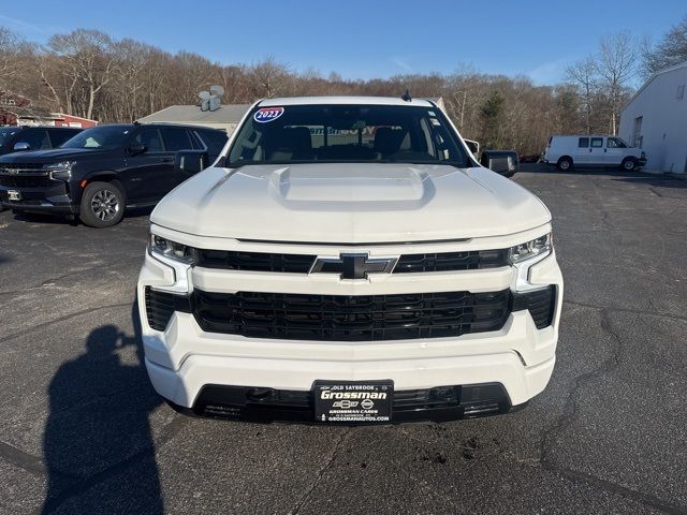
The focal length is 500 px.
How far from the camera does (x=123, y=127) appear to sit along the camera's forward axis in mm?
9648

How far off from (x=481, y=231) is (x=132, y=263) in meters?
5.56

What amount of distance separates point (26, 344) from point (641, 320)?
5.34 m

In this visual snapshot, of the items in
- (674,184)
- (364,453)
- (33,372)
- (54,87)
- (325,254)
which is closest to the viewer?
(325,254)

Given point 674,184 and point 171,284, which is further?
point 674,184

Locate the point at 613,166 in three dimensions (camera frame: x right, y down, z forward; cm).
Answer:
(1598, -537, 2938)

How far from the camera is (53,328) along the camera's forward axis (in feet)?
14.2

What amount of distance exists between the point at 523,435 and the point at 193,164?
299 cm

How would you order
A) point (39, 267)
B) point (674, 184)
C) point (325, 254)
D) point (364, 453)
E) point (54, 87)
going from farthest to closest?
point (54, 87) → point (674, 184) → point (39, 267) → point (364, 453) → point (325, 254)

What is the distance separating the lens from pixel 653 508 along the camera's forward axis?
222 cm

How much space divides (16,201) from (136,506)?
8.25 meters

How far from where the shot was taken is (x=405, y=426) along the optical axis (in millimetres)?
2859

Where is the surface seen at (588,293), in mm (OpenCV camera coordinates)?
(2672, 392, 5406)

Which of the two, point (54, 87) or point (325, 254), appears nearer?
point (325, 254)

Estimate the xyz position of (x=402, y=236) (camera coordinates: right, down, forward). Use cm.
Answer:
(25, -9, 209)

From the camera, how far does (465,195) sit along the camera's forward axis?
2.43 meters

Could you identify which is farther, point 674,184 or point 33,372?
point 674,184

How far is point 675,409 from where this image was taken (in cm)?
303

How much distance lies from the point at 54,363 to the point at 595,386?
3840 mm

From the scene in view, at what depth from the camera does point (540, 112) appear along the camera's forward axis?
221 feet

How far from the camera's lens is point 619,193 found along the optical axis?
16.6 m

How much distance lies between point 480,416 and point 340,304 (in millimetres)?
842

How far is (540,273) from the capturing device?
2293 mm
